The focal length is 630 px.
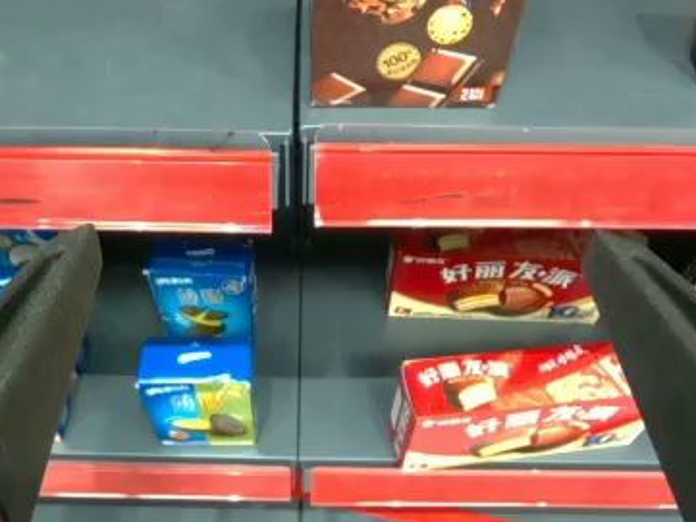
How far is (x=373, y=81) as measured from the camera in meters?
0.303

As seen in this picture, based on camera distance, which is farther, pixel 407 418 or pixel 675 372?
pixel 407 418

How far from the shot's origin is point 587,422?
58.7 centimetres

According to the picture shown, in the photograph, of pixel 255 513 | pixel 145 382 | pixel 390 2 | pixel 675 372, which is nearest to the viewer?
pixel 675 372

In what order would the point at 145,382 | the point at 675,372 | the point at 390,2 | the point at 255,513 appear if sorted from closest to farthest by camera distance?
the point at 675,372, the point at 390,2, the point at 145,382, the point at 255,513

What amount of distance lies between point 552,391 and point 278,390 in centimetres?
27.3

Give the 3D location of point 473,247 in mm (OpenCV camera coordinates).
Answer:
(125, -14, 650)

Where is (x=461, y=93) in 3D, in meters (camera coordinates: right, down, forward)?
(0.054, -0.081, 0.310)

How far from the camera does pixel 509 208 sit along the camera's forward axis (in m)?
0.317

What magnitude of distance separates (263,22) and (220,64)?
0.162 feet

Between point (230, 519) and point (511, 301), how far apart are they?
1.686 ft

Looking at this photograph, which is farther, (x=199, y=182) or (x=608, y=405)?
(x=608, y=405)

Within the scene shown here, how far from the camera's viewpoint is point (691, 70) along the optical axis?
1.121 ft

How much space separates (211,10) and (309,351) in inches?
15.81

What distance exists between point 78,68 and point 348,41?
158mm

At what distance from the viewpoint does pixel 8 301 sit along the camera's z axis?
9.2cm

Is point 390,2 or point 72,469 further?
point 72,469

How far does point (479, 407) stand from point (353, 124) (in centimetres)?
32.7

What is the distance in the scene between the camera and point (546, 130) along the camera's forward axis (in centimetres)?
30.9

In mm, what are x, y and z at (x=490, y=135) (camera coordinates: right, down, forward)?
(67, -60, 309)

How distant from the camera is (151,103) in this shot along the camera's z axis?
32.9 cm

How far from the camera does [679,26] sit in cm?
36.7

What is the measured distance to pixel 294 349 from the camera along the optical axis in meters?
0.696
